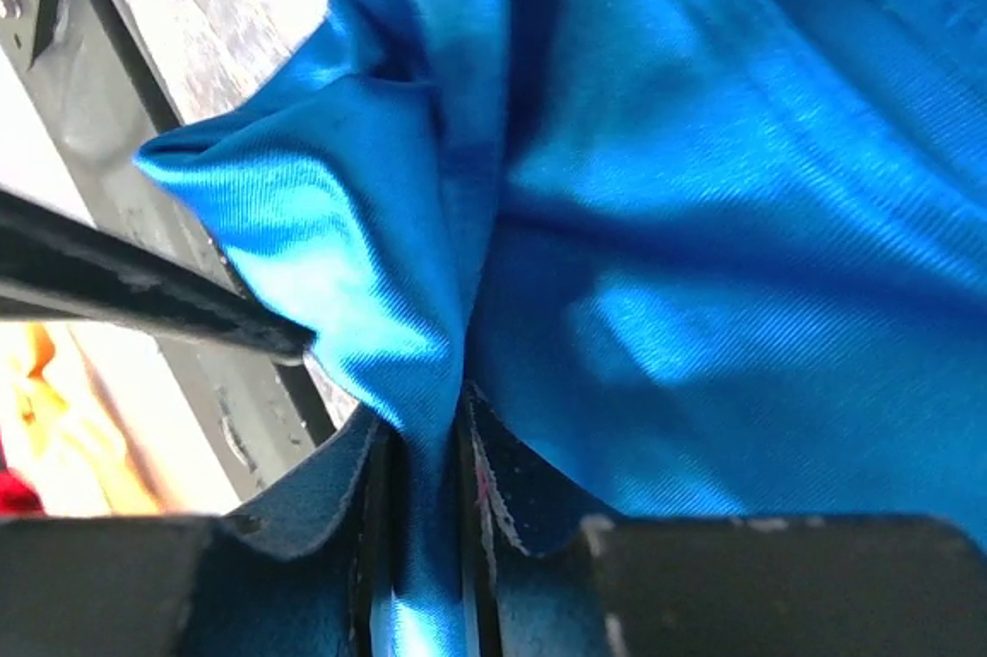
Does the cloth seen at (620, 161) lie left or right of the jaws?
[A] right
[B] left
A
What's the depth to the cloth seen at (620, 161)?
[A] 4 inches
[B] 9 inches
A
